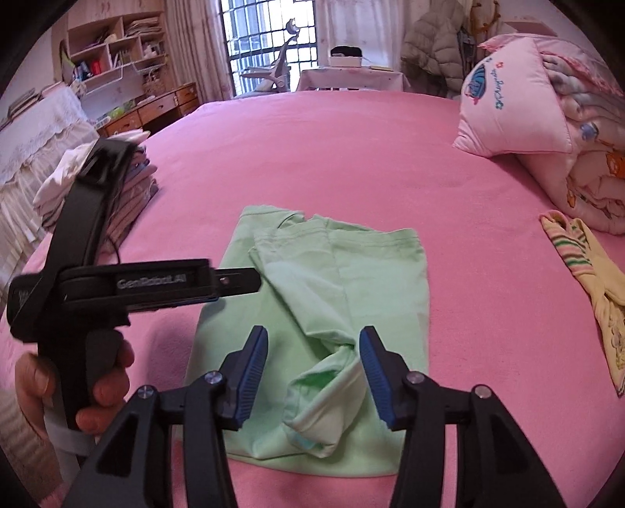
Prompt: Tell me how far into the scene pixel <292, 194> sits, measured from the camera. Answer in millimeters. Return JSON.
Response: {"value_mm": 381}

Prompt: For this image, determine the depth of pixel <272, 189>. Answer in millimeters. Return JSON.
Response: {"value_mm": 394}

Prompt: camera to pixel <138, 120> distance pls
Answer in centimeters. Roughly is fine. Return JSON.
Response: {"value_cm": 116}

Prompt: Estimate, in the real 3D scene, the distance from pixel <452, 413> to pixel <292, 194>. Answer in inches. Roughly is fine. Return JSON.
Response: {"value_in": 15}

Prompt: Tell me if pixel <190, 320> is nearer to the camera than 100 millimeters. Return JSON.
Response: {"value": false}

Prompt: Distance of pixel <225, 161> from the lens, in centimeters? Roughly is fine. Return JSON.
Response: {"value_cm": 49}

